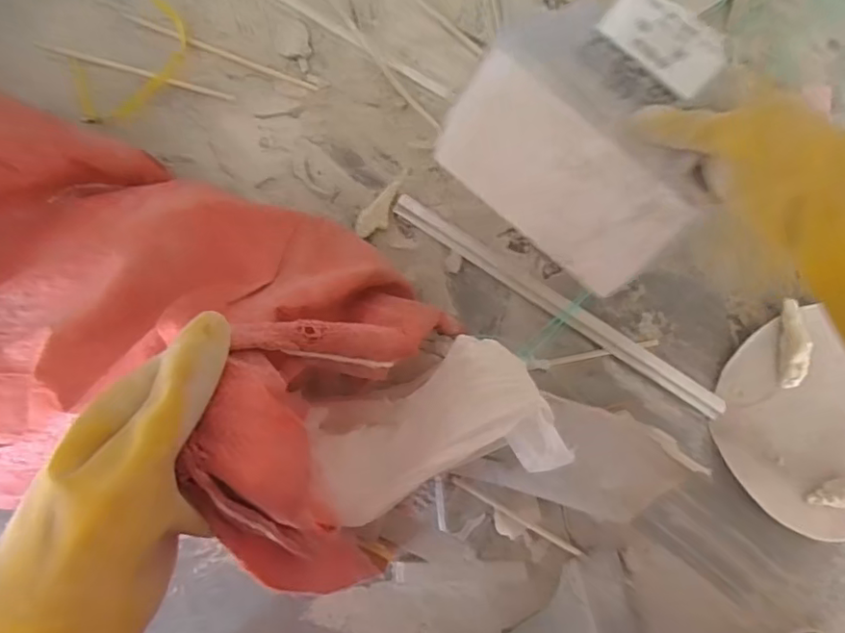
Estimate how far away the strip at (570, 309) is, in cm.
53.2
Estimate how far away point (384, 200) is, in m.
0.529
